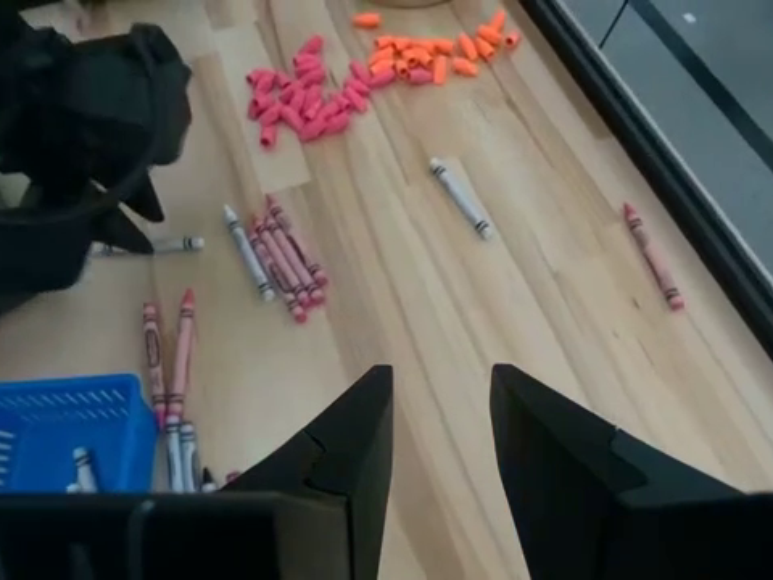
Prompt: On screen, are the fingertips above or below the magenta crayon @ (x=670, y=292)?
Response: In the image, the fingertips are below the magenta crayon @ (x=670, y=292).

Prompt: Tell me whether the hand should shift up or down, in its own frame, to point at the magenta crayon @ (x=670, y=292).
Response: Go down.

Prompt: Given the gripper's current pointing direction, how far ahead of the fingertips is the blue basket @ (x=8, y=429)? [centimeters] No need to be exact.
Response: The blue basket @ (x=8, y=429) is 18 centimeters ahead.

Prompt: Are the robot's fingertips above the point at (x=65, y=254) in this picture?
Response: No.

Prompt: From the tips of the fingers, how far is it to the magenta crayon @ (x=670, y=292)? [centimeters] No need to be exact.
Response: approx 32 centimeters

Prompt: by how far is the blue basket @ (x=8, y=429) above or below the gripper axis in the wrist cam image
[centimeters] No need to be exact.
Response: That's 14 centimeters down, gripper frame.

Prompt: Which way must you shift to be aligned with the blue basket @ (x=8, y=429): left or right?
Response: Left, I think.

